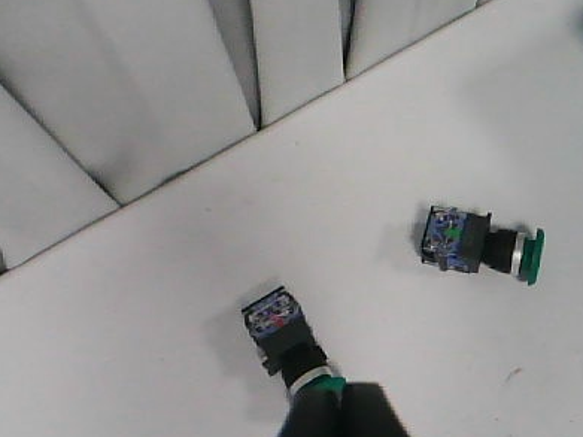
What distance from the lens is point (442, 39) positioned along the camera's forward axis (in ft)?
1.825

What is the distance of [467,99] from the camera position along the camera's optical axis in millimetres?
534

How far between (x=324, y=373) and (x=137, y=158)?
18.8cm

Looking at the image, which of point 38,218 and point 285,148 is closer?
point 38,218

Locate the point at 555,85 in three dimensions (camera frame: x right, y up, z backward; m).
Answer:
(0.196, 0.099, -0.529)

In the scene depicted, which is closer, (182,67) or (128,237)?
(182,67)

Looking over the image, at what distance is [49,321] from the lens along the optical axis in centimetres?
50.1

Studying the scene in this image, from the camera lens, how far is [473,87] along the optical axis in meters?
0.537

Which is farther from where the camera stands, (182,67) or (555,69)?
(555,69)

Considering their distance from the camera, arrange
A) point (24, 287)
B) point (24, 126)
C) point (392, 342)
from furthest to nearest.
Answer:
point (24, 287) > point (392, 342) > point (24, 126)

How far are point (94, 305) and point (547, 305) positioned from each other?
29.9 centimetres

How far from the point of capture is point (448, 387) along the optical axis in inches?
17.89

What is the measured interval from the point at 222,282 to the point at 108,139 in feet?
0.387

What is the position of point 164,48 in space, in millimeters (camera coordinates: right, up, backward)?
(-67, 91, -399)

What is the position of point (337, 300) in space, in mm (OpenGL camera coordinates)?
(31, -55, -490)

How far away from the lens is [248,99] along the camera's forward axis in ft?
1.644

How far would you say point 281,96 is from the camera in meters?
0.512

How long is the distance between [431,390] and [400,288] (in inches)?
2.75

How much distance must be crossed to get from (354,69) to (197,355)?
23.2 cm

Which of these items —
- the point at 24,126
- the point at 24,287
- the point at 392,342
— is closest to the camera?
the point at 24,126

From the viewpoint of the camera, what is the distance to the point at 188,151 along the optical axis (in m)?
0.513

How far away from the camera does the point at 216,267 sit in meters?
0.501

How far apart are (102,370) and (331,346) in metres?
0.147
